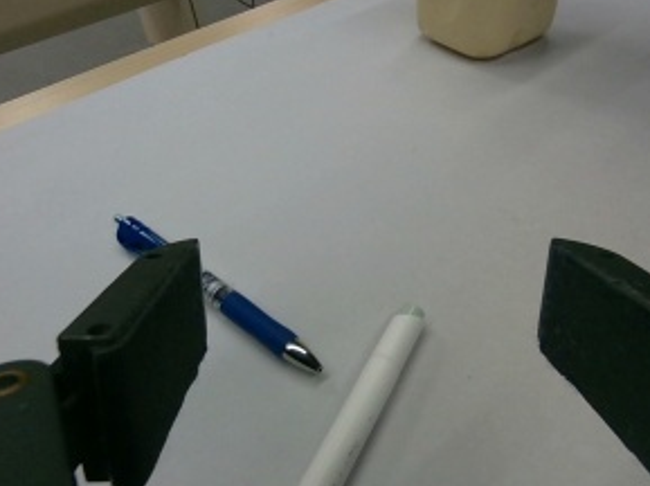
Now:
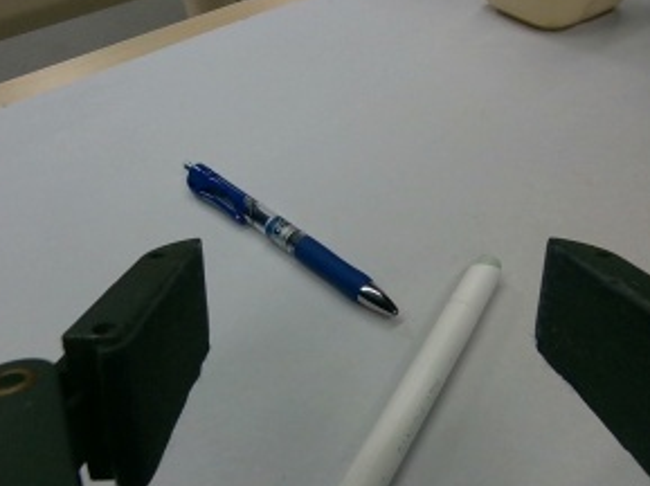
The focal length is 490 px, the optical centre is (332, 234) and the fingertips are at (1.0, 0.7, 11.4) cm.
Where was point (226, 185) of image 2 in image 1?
[155, 239]
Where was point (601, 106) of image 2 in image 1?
[527, 138]
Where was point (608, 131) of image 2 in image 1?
[533, 164]
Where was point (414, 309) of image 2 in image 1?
[339, 364]
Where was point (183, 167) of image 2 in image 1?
[113, 220]
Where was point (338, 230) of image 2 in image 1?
[266, 284]
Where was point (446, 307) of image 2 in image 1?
[368, 361]
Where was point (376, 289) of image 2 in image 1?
[301, 346]
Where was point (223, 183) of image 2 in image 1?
[153, 237]
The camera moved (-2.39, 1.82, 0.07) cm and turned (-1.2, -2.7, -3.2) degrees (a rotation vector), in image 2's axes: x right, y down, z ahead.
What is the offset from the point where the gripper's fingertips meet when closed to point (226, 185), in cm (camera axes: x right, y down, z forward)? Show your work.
Match in image 1: (155, 239)
Lens distortion: small
Without the rotation = (155, 239) rotated by (1.2, 2.7, 3.2) degrees = (181, 220)
Parallax in x = 181 - 226 = -45 px
Pixels from centre = 181 - 332 = -151 px
Depth = (focal length * move right - pixels from centre * move ahead) / parallax = (490 * (-2.39) - (-151) * 0.07) / (-45) = (-1171.1 - (-10.57)) / (-45) = -1160.53 / (-45) = 25.8 cm
Right of the camera = (x - centre x) * depth / focal length = (226 - 332) * 25.8 / 490 = -5.6 cm
Down from the camera = (y - centre y) * depth / focal length = (185 - 234) * 25.8 / 490 = -2.6 cm
Offset = (right, down, depth) - fingertips = (-5.6, -2.6, 25.8) - (1.0, 0.7, 11.4) = (-6.6, -3.3, 14.4) cm
Between the fingers? no
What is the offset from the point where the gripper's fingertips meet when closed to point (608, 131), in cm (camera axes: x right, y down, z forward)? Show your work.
Match in image 1: (533, 164)
Lens distortion: small
Without the rotation = (533, 164) rotated by (1.2, 2.7, 3.2) degrees = (565, 164)
Parallax in x = 565 - 608 = -43 px
Pixels from centre = 565 - 332 = 233 px
Depth = (focal length * move right - pixels from centre * move ahead) / parallax = (490 * (-2.39) - 233 * 0.07) / (-43) = (-1171.1 - 16.31) / (-43) = -1187.41 / (-43) = 27.6 cm
Right of the camera = (x - centre x) * depth / focal length = (608 - 332) * 27.6 / 490 = 15.5 cm
Down from the camera = (y - centre y) * depth / focal length = (131 - 234) * 27.6 / 490 = -5.8 cm
Offset = (right, down, depth) - fingertips = (15.5, -5.8, 27.6) - (1.0, 0.7, 11.4) = (14.5, -6.5, 16.2) cm
Between the fingers? no
